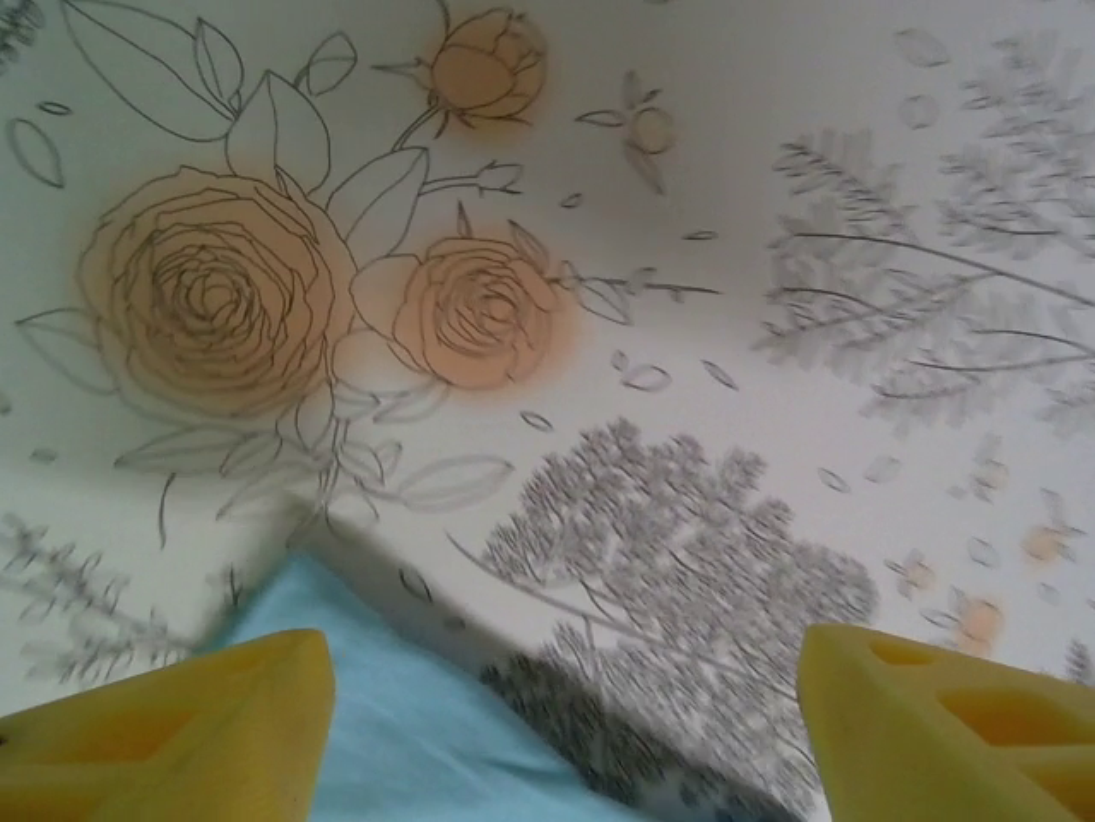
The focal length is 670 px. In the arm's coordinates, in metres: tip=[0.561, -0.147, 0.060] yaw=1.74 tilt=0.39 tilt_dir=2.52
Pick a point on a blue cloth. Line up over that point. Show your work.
Blue cloth: pixel (423, 749)
Where the gripper would land: (512, 562)
Offset right in the picture ≈ -0.018 m
Offset up in the picture ≈ -0.035 m
Picture right, in the arm's axes = (cos(yaw), sin(yaw)) = (cos(1.74), sin(1.74)) = (-0.168, 0.986)
Picture up, in the arm's axes = (-sin(yaw), cos(yaw)) = (-0.986, -0.168)
Move = offset right · picture right + offset up · picture up = -0.018 · (-0.168, 0.986) + (-0.035) · (-0.986, -0.168) = (0.038, -0.012) m
New position = tip + move = (0.561, -0.147) + (0.038, -0.012) = (0.599, -0.159) m
Length of the move = √(0.038² + (-0.012)²) = 0.040 m
Lined up to begin with (within 0.02 m)? 0.040 ≥ 0.02, so no
